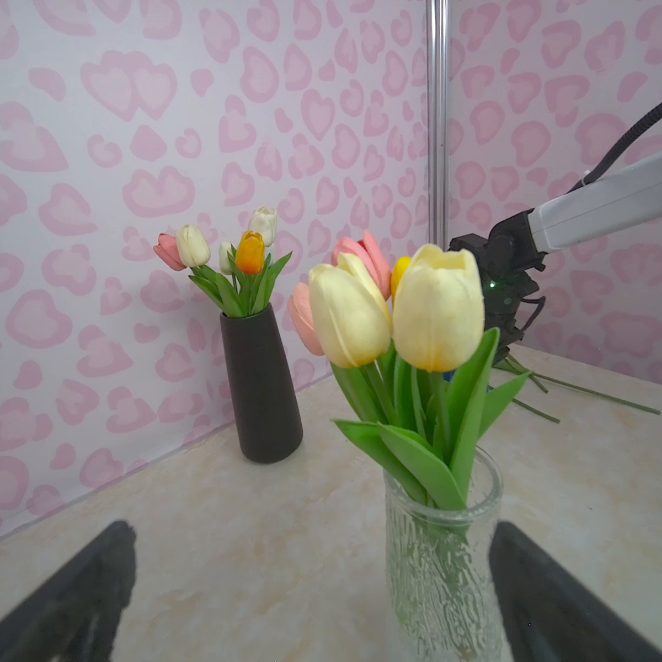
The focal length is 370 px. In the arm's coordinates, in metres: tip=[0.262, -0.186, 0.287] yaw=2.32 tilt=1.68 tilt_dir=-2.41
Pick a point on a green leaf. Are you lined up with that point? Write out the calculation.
Green leaf: pixel (363, 433)
Going straight down, the gripper lands: below the image
Error right in the image: about 0.024 m
Error up in the image: about 0.069 m
Image right, in the arm's axes = (cos(yaw), sin(yaw)) = (cos(2.32), sin(2.32)) = (-0.681, 0.732)
Image up, in the arm's axes = (-sin(yaw), cos(yaw)) = (-0.732, -0.681)
Move = error right * image right + error up * image up = 0.024 * (-0.681, 0.732) + 0.069 * (-0.732, -0.681) = (-0.067, -0.029) m
Goal = tip + move = (0.262, -0.186) + (-0.067, -0.029) = (0.195, -0.215) m
Distance to move = sqrt((-0.067)^2 + (-0.029)^2) = 0.073 m
Lined up (within 0.02 m)? 0.073 >= 0.02, so no
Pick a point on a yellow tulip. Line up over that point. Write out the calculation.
Yellow tulip: pixel (437, 313)
Going straight down, the gripper lands: below the image
Error right in the image: about 0.051 m
Error up in the image: about 0.049 m
Image right, in the arm's axes = (cos(yaw), sin(yaw)) = (cos(2.32), sin(2.32)) = (-0.681, 0.732)
Image up, in the arm's axes = (-sin(yaw), cos(yaw)) = (-0.732, -0.681)
Move = error right * image right + error up * image up = 0.051 * (-0.681, 0.732) + 0.049 * (-0.732, -0.681) = (-0.071, 0.004) m
Goal = tip + move = (0.262, -0.186) + (-0.071, 0.004) = (0.191, -0.182) m
Distance to move = sqrt((-0.071)^2 + 0.004^2) = 0.071 m
Lined up before the move (within 0.02 m)? 0.071 >= 0.02, so no
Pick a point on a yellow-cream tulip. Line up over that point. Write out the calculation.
Yellow-cream tulip: pixel (352, 323)
Going straight down, the gripper lands: below the image
Error right in the image: about 0.024 m
Error up in the image: about 0.072 m
Image right, in the arm's axes = (cos(yaw), sin(yaw)) = (cos(2.32), sin(2.32)) = (-0.681, 0.732)
Image up, in the arm's axes = (-sin(yaw), cos(yaw)) = (-0.732, -0.681)
Move = error right * image right + error up * image up = 0.024 * (-0.681, 0.732) + 0.072 * (-0.732, -0.681) = (-0.069, -0.031) m
Goal = tip + move = (0.262, -0.186) + (-0.069, -0.031) = (0.193, -0.217) m
Distance to move = sqrt((-0.069)^2 + (-0.031)^2) = 0.076 m
Lined up before the move (within 0.02 m)? 0.076 >= 0.02, so no
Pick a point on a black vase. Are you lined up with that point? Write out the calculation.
Black vase: pixel (257, 364)
Going straight down, the gripper lands: below the image
Error right in the image: about -0.075 m
Error up in the image: about 0.377 m
Image right, in the arm's axes = (cos(yaw), sin(yaw)) = (cos(2.32), sin(2.32)) = (-0.681, 0.732)
Image up, in the arm's axes = (-sin(yaw), cos(yaw)) = (-0.732, -0.681)
Move = error right * image right + error up * image up = -0.075 * (-0.681, 0.732) + 0.377 * (-0.732, -0.681) = (-0.225, -0.312) m
Goal = tip + move = (0.262, -0.186) + (-0.225, -0.312) = (0.037, -0.498) m
Distance to move = sqrt((-0.225)^2 + (-0.312)^2) = 0.385 m
Lined up (within 0.02 m)? 0.385 >= 0.02, so no
